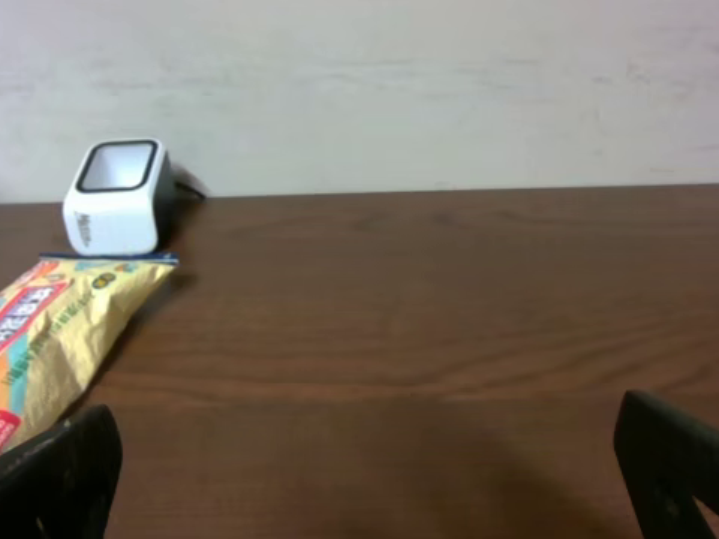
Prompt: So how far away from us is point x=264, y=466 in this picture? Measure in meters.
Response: About 0.278 meters

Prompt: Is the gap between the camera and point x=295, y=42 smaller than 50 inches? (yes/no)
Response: Yes

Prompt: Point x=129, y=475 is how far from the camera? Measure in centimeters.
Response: About 27.5 centimeters

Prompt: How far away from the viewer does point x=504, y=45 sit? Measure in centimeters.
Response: About 52.8 centimeters

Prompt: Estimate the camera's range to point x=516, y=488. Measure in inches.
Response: About 10.2 inches

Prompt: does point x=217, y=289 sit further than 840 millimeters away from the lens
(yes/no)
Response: No

